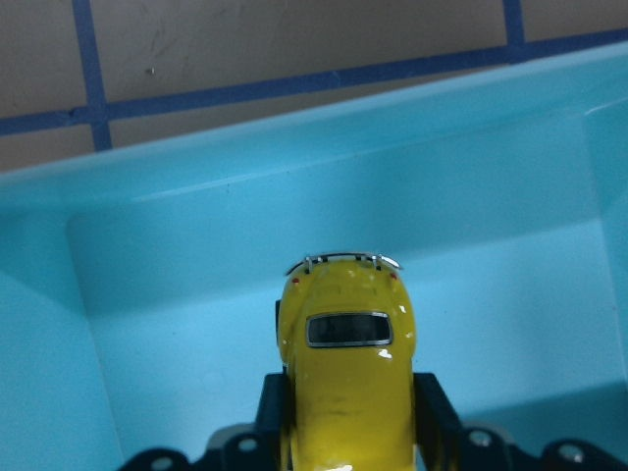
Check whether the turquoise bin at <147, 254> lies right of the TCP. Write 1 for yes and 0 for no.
0
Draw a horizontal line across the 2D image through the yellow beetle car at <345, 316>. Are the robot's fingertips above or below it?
below
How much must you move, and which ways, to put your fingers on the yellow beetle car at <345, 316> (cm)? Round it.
left: 0, then up: 3, then back: 1
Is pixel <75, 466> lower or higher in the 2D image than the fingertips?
lower
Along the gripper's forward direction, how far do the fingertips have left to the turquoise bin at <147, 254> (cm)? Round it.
10
